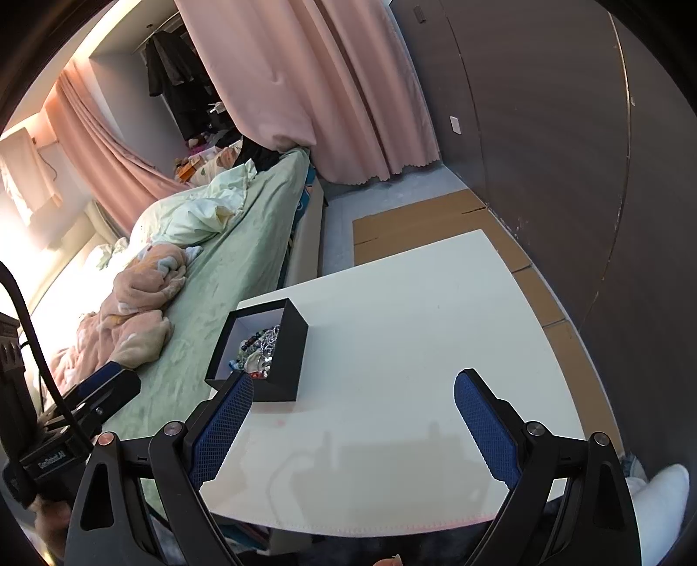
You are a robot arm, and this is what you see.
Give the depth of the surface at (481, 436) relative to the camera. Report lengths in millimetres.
~79mm.
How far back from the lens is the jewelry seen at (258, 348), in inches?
~13.2in.
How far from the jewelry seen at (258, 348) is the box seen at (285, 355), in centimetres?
~5.9cm.
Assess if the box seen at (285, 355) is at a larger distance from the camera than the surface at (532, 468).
Yep.
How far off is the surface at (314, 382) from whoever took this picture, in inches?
~12.0in.
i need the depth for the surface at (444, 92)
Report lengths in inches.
~38.2in.
